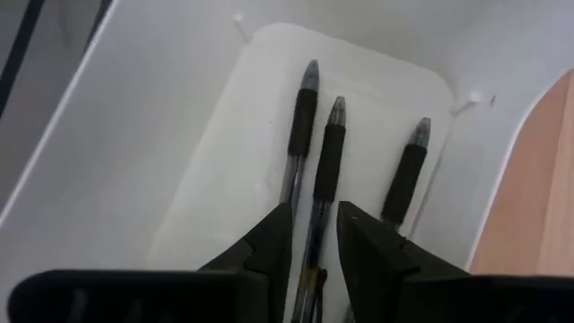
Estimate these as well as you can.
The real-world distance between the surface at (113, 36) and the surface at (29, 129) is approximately 141 mm.
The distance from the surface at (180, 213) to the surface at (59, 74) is 126 mm.
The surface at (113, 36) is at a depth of 94 mm.
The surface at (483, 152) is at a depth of 115 mm.
